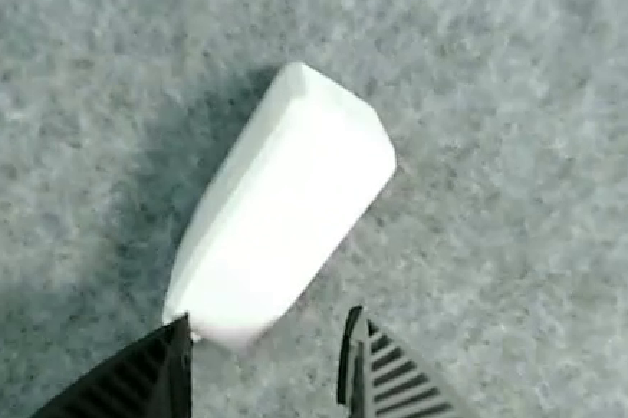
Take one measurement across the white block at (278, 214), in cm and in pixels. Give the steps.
Actual size: about 5.6 cm
Edges: (202, 338), (352, 95)
Size in pixels = sqrt((352 - 202)^2 + (338 - 95)^2) = 286 px
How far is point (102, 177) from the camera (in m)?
0.132
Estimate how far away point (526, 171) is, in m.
0.131
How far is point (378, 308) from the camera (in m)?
0.146
